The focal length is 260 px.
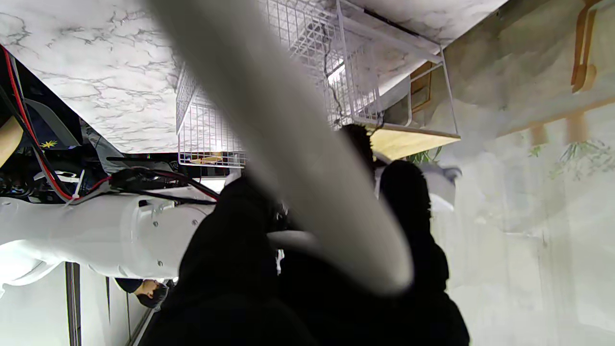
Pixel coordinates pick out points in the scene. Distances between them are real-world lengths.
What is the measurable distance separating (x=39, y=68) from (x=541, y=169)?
91.9cm

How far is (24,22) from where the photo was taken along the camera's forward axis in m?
0.33

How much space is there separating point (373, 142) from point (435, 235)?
0.46 meters

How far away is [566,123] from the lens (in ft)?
1.55

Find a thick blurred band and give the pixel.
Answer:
(289, 144)

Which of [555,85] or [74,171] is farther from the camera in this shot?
[74,171]

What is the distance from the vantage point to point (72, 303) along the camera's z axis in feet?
9.38

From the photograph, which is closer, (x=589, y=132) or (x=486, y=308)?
(x=589, y=132)

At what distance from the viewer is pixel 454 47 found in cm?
71.2

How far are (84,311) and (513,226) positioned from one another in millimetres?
4205

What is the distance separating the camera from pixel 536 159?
1.682ft

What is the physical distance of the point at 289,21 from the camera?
38.9cm

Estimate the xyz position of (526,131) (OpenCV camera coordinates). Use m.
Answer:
(0.461, -0.108, 0.533)

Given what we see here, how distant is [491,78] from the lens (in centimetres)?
60.9

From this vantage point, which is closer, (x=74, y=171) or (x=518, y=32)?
(x=518, y=32)

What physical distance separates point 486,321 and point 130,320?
501.0 centimetres

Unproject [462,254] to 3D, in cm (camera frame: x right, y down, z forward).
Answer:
(40.1, 17.7, 65.0)

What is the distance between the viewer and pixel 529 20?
0.54m
